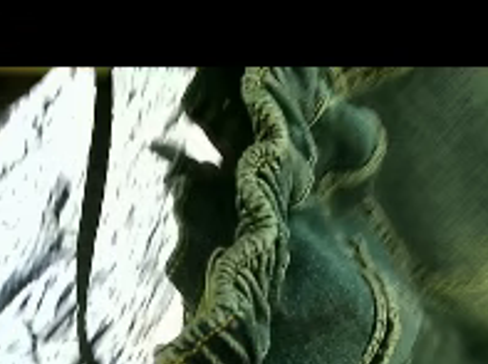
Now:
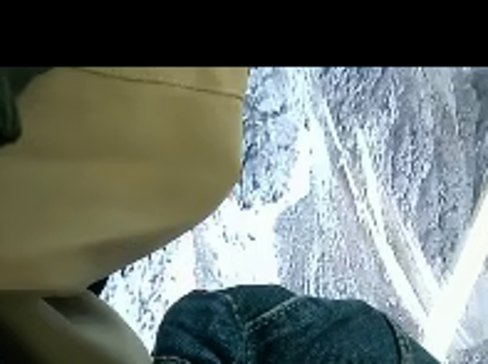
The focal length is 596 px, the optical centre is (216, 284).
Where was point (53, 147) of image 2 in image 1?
out of view
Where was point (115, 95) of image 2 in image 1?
out of view
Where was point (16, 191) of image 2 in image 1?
out of view
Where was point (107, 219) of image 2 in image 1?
out of view
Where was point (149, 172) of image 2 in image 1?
out of view
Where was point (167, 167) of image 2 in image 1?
out of view
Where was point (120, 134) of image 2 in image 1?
out of view
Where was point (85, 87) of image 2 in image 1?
out of view
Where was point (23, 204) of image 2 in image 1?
out of view
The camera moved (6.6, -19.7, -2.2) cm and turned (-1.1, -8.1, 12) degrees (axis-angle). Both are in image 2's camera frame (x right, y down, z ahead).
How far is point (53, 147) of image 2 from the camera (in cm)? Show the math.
In image 1: out of view, so can't triangulate
Depth ≈ 20.3 cm
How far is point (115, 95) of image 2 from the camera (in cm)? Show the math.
In image 1: out of view, so can't triangulate
Depth ≈ 21.2 cm
